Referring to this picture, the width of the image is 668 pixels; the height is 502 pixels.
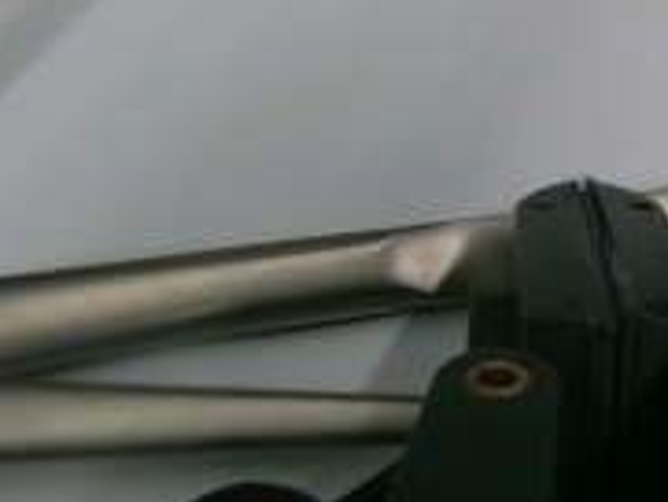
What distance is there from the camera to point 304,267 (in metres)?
0.117

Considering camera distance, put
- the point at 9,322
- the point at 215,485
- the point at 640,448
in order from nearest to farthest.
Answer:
the point at 640,448
the point at 215,485
the point at 9,322

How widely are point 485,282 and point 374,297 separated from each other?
0.021 metres

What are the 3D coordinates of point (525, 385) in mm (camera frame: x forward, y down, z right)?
(67, 12, 16)

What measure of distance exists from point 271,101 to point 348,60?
0.014 metres

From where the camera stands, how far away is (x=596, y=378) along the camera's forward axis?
7.3 centimetres

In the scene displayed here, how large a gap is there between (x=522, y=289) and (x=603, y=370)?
0.45 inches

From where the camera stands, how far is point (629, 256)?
8.1 centimetres

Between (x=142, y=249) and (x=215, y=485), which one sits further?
(x=142, y=249)

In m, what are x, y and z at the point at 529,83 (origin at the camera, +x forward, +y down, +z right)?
(0.125, -0.027, 0.031)

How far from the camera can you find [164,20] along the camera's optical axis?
0.463 feet

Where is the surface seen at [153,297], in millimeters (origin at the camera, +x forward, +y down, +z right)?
(118, 6, -24)

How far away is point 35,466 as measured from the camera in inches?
4.57

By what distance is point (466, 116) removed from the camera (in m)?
0.125

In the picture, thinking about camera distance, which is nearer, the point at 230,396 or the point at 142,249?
the point at 230,396

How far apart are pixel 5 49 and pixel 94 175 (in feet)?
0.098

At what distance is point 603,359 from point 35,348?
79mm

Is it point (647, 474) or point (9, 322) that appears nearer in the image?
point (647, 474)

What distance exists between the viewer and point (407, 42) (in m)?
0.132

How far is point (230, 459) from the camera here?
9.9 cm

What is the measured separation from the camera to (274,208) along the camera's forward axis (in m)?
0.125

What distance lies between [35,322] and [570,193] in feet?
0.244

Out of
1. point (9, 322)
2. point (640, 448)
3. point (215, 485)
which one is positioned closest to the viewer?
point (640, 448)
